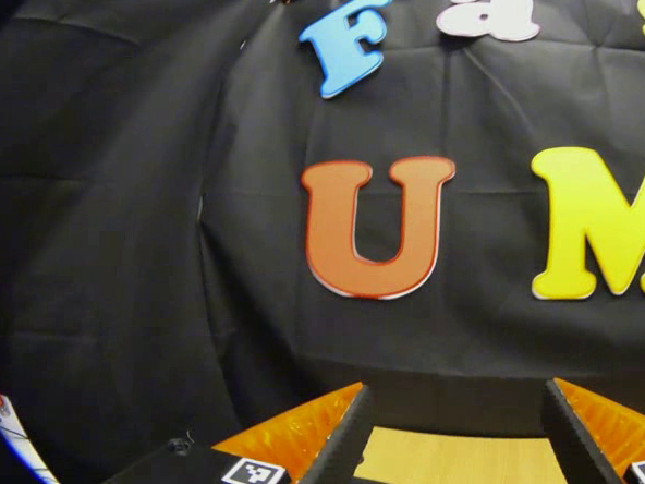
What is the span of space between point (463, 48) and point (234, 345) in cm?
85.6

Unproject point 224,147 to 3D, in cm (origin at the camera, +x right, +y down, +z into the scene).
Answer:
(-24.7, -24.1, 78.3)

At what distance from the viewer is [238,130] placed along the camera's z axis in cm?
76.4

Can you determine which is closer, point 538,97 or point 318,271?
point 538,97

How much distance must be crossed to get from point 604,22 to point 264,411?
4.102ft

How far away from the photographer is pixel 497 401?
0.517m

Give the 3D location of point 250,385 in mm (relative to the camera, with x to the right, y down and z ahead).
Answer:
(-202, 370, 767)

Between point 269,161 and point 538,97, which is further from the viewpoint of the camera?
point 269,161

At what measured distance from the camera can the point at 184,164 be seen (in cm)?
74.9

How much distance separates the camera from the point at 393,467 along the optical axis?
0.448 meters

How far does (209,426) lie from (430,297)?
24.84 inches

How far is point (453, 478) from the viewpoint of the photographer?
1.268ft

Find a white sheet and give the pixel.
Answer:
(12, 431)

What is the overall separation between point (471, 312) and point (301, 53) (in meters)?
0.727

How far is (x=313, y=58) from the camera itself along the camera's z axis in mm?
694

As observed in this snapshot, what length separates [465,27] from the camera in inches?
20.90

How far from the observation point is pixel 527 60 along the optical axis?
0.479 m

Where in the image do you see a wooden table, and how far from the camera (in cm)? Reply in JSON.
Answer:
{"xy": [465, 463], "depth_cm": 41.7}

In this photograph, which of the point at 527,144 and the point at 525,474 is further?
the point at 527,144
